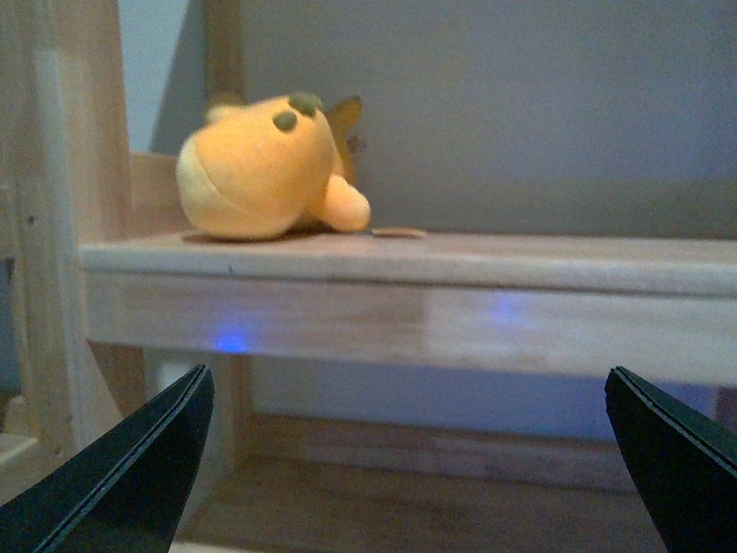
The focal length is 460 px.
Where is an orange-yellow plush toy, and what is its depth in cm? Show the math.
Position in the image: (261, 172)
Endpoints: (264, 102), (277, 236)
Size in pixels = sqrt((277 - 264)**2 + (236 - 102)**2) = 135 px
True size ~ 10.3 cm
Depth = focal length * true size / size in pixels = 460 * 10.3 / 135 = 35.1 cm
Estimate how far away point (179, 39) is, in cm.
59.8
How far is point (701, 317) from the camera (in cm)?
26.3
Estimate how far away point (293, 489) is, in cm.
58.9
